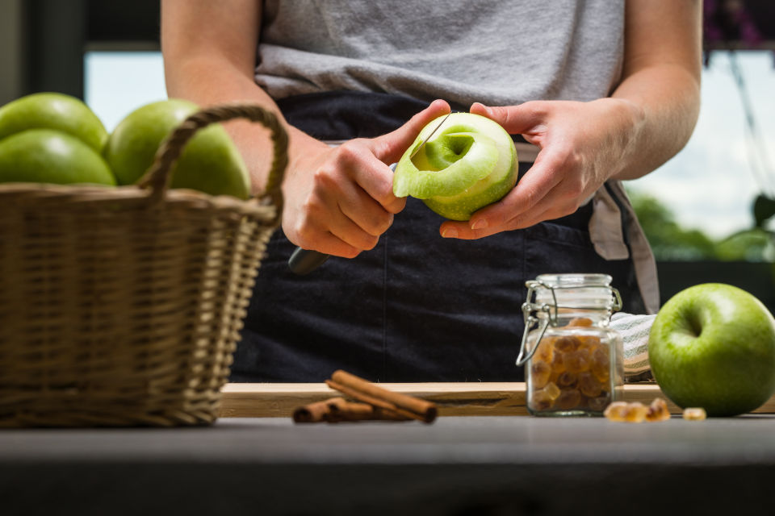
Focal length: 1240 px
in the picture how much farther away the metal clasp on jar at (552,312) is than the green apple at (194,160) around 16.7 centimetres
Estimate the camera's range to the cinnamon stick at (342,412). around 71.4 centimetres
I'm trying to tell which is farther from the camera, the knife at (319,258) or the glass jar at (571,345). the knife
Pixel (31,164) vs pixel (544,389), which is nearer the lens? pixel (31,164)
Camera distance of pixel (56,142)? around 67.9 centimetres
